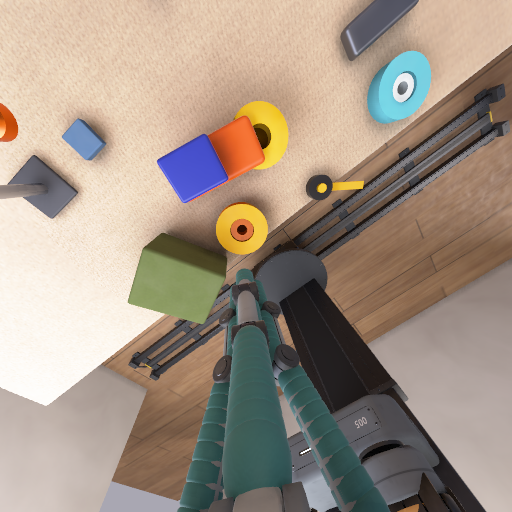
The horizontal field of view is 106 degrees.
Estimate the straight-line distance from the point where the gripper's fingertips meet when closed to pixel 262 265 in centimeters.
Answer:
89.3

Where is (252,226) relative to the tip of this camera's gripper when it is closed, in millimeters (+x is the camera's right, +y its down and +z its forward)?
(0, -99, 276)

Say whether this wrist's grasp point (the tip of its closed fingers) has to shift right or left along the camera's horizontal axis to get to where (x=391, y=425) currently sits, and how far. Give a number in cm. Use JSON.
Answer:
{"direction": "right", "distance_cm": 26.5}

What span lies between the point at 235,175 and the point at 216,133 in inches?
2.78

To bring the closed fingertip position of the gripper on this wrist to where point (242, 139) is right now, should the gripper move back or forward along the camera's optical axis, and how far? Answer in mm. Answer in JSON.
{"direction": "forward", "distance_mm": 153}

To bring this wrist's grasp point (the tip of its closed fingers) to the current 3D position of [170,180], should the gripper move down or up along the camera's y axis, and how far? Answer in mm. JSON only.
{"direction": "up", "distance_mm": 151}

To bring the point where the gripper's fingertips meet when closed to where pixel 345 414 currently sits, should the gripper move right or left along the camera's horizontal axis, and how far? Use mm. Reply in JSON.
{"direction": "right", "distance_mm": 200}

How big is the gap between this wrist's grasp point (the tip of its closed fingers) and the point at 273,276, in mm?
925

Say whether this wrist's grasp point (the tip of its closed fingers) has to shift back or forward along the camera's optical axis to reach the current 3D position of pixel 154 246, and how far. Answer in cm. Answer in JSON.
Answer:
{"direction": "forward", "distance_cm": 20.8}

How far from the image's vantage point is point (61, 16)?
310mm

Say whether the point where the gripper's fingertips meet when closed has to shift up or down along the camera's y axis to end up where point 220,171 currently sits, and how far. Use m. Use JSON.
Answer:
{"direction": "up", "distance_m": 0.167}

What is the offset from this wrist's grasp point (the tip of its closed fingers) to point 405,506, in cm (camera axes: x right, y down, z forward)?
(18.7, 26.9, 5.7)

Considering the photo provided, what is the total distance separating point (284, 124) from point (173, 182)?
0.708 ft

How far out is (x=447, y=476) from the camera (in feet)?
1.319

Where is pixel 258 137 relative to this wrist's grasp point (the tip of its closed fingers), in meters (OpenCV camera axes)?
(0.013, -0.256, 0.194)

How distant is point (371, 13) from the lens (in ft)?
1.076

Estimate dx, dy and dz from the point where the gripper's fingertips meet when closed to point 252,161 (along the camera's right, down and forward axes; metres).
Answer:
(0.002, -0.198, 0.168)

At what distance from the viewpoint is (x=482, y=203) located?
4.360 feet

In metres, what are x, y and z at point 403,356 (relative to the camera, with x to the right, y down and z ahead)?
(1.174, 0.800, 1.531)
